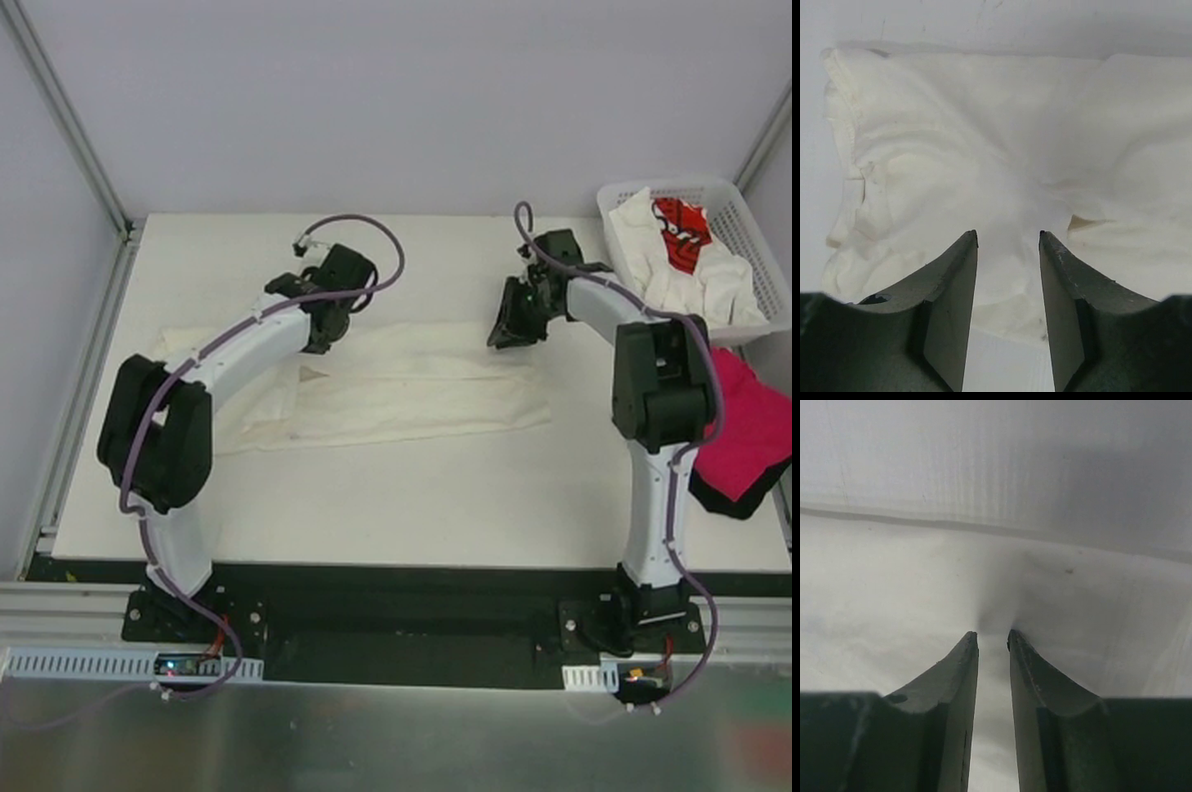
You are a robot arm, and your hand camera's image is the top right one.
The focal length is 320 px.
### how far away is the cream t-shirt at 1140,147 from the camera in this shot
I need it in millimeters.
209mm

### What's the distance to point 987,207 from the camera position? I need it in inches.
11in

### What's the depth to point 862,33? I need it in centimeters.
32cm

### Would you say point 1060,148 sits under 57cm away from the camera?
yes

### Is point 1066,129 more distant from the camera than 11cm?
yes

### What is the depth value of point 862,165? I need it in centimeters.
29cm

